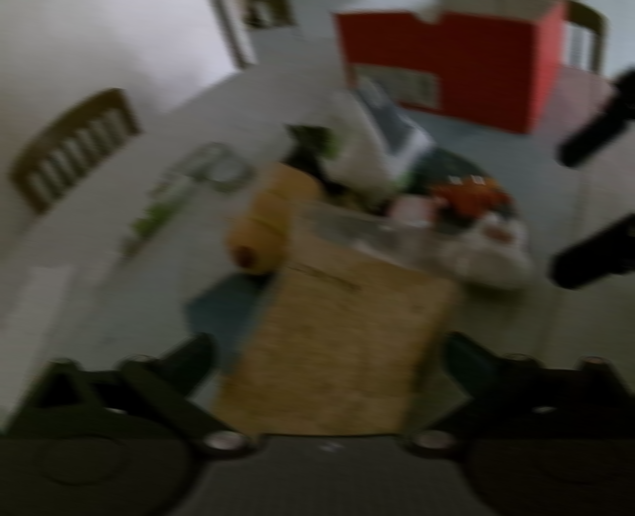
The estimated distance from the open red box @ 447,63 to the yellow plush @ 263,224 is 21cm.
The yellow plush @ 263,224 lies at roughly 21cm from the camera.
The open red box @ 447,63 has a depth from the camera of 26cm.
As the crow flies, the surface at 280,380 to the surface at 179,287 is 15cm.
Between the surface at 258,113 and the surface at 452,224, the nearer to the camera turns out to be the surface at 452,224.
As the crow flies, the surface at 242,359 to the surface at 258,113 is 35cm.
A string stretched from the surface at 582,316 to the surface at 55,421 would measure 22cm.
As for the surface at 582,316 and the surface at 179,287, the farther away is the surface at 179,287.
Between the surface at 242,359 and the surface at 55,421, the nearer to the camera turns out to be the surface at 55,421.
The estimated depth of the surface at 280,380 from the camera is 12cm.
